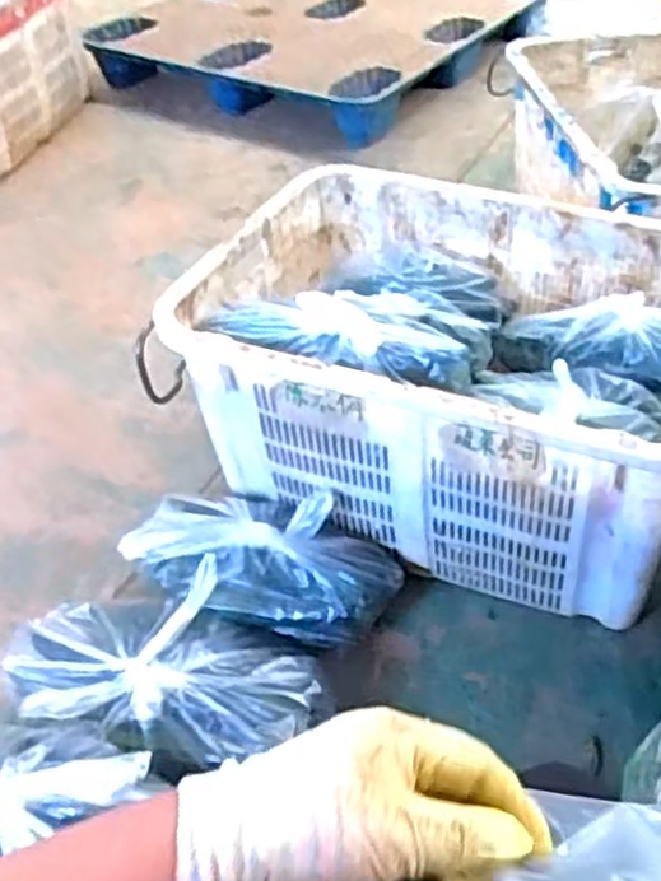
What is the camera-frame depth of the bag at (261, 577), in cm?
107.5
